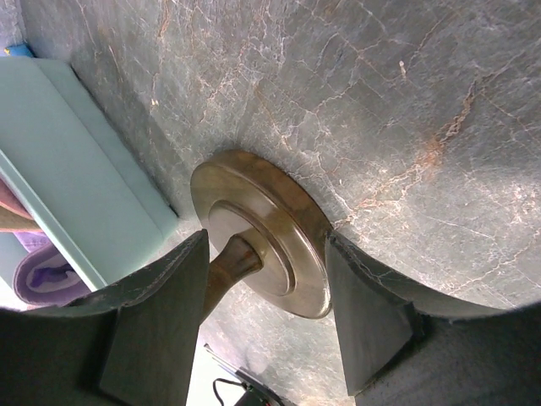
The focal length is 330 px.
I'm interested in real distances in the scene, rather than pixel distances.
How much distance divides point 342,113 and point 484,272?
9.9 centimetres

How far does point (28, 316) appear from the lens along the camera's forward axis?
0.042m

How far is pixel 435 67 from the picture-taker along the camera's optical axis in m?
0.117

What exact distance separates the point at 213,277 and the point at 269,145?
101 millimetres

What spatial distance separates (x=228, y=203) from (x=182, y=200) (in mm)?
153

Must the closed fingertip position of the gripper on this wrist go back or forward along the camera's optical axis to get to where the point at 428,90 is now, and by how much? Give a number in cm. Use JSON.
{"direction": "back", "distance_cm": 2.6}

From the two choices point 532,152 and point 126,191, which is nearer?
point 532,152

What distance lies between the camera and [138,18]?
0.231 meters

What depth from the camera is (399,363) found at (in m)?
0.066

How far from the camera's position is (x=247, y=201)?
225 millimetres

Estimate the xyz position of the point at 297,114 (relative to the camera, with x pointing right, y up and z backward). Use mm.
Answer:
(15, 48, -177)

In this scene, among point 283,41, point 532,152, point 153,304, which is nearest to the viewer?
point 153,304

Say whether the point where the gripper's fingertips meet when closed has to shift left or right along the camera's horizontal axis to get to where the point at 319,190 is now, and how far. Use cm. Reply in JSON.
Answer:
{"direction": "right", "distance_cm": 3.1}

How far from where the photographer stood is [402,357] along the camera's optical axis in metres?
0.064

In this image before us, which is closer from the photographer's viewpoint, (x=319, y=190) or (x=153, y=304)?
(x=153, y=304)

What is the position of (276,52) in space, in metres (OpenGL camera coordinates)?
(0.003, 0.075, -0.163)

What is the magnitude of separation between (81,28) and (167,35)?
0.147 meters

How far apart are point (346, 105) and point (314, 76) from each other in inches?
0.82

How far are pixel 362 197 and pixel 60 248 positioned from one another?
0.882 feet

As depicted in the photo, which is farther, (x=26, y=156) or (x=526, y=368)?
(x=26, y=156)

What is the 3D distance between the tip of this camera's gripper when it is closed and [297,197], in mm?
62

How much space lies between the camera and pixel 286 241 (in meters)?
0.218

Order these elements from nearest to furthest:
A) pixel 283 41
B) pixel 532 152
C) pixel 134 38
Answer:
pixel 532 152
pixel 283 41
pixel 134 38

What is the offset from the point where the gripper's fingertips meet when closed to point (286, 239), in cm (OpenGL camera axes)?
(1.2, -0.6, -6.7)

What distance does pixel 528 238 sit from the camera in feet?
0.421

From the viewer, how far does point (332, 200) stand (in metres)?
0.197

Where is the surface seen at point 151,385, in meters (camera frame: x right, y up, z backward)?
(-0.029, -0.044, -0.080)
